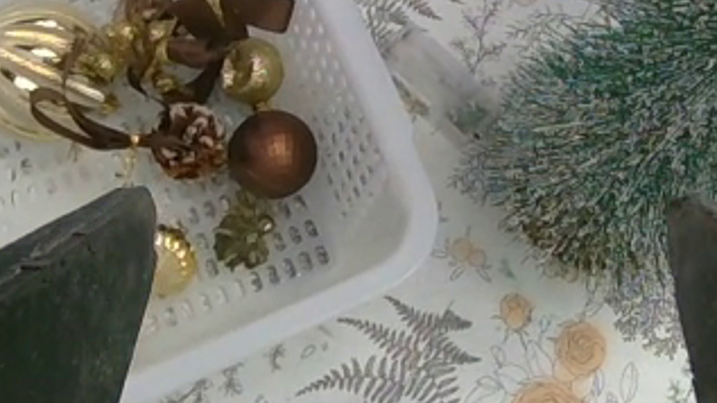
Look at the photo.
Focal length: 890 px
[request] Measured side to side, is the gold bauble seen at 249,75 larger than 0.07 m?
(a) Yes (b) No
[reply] b
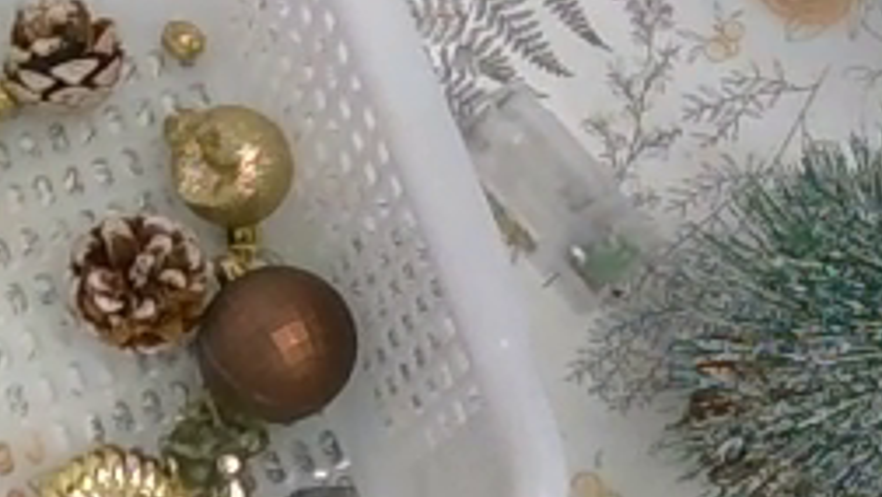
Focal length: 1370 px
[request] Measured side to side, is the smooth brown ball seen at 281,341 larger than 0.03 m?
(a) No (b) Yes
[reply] b
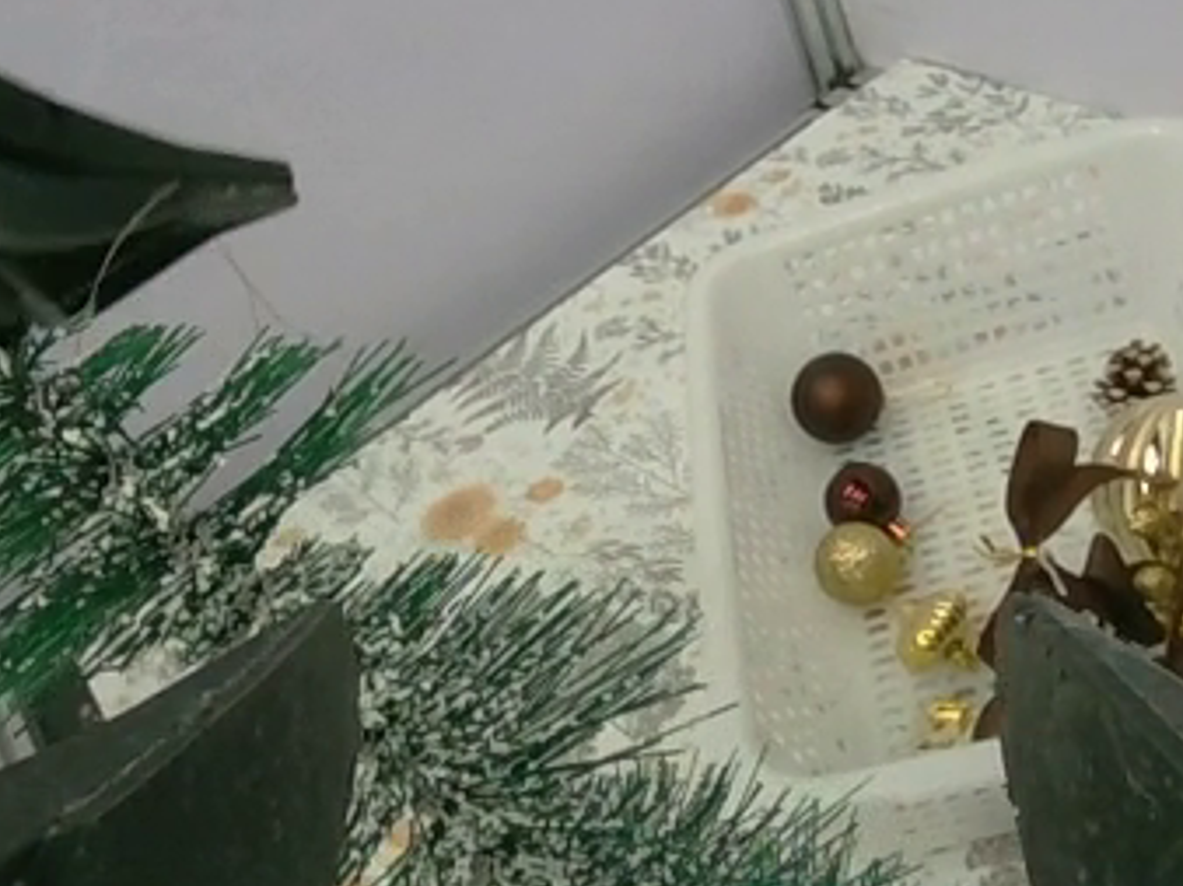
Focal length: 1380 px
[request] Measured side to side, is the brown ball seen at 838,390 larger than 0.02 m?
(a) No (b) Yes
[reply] b
